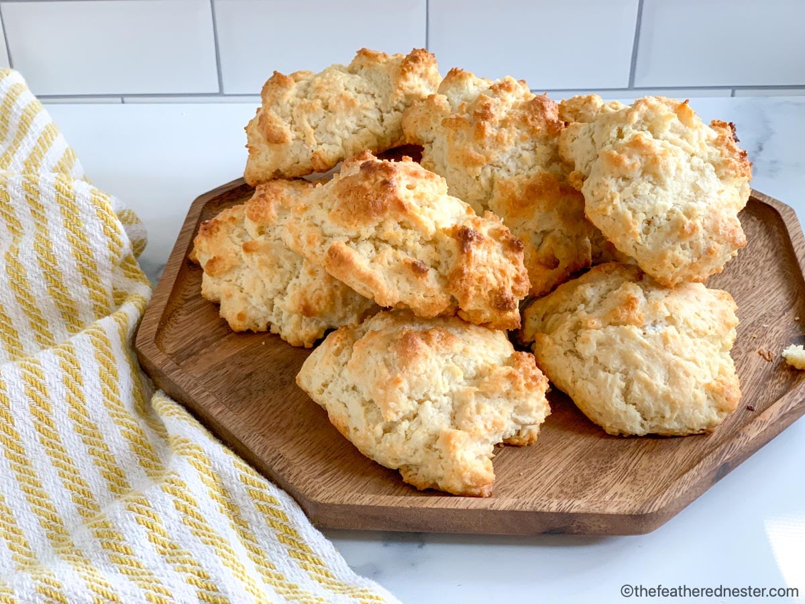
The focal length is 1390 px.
### How far do you reckon the spot at column 171, row 283 is from the golden brown biscuit at column 426, row 397?
A. 13.2 centimeters
B. 7.6 centimeters
A.

### What's the camera's distance to the golden brown biscuit at column 426, row 397?
A. 19.2 centimeters
B. 29.5 centimeters
C. 45.5 centimeters
C.

### Depth of the spot at column 472, row 333 from the viewer?
A. 47.1 centimeters
B. 92.5 centimeters
C. 181.7 centimeters
A.

### Need depth of the spot at column 608, row 445 from the camera.
A. 46.7 centimeters
B. 84.8 centimeters
C. 25.8 centimeters
D. 14.2 centimeters
A.

### What's the range from the camera to the spot at column 519, row 439?
A. 22.4 centimeters
B. 46.6 centimeters
B.

### Distance of the spot at column 171, row 283 from the lens?
A. 25.7 centimeters
B. 233.1 centimeters
C. 111.8 centimeters
D. 53.6 centimeters
D.

